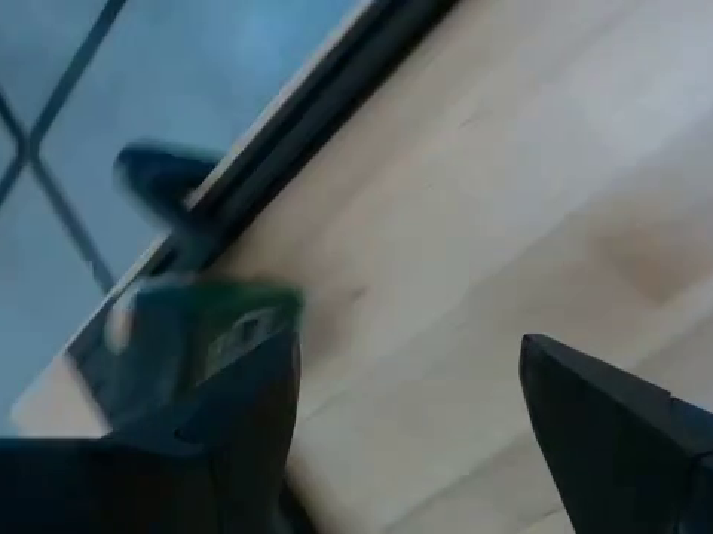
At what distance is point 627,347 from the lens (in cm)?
18.5

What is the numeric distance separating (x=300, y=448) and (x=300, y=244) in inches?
4.22

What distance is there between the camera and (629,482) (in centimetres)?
6.8

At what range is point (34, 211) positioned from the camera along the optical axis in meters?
1.717

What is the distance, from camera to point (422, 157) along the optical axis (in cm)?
21.6

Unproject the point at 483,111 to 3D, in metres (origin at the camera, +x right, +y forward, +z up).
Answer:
(0.053, 0.203, 0.065)

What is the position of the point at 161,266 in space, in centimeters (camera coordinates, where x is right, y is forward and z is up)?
(-10.5, 25.7, 0.0)

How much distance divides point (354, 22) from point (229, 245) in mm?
126

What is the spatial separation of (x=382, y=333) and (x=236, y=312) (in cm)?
6.9

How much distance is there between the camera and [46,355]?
1.726 metres

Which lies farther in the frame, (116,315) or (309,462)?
(309,462)

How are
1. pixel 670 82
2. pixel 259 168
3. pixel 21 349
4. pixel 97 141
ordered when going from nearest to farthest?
pixel 670 82 < pixel 259 168 < pixel 97 141 < pixel 21 349

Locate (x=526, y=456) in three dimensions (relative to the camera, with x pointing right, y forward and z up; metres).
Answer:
(0.072, 0.203, -0.081)

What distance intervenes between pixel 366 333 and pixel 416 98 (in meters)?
0.110

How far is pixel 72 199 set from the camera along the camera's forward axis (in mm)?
1625

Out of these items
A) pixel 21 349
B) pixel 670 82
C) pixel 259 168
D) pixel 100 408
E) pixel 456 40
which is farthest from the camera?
pixel 21 349

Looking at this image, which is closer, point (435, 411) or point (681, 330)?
point (681, 330)

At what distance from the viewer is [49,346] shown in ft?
5.628

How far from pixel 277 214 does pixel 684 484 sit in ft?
0.704

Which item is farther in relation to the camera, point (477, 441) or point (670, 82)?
point (477, 441)

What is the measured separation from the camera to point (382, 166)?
22.4 centimetres

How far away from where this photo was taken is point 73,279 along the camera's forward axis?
1639 mm

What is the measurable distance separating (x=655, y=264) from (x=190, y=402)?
17.6cm
